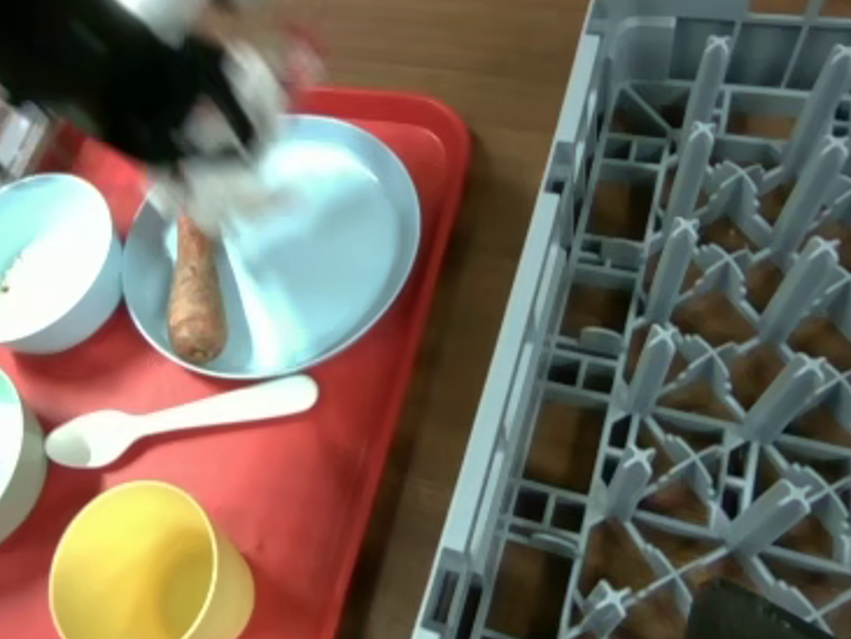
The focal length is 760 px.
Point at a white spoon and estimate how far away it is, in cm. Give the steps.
Location: (183, 413)
Edge pixels: (47, 452), (316, 385)
Size in the image = √((316 - 47)² + (452 - 385)²) = 277 px
Actual size ≈ 15.9 cm
Depth = focal length · actual size / size in the image = 760 · 15.9 / 277 = 43.6 cm
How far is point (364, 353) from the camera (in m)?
0.424
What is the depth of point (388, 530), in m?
0.380
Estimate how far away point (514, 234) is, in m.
0.438
